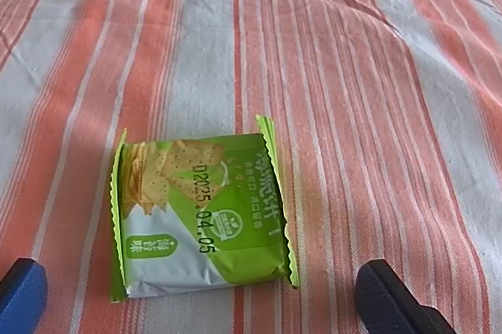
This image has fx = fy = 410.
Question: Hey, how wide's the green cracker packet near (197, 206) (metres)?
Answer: 0.05 m

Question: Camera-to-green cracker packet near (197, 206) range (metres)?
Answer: 0.12 m

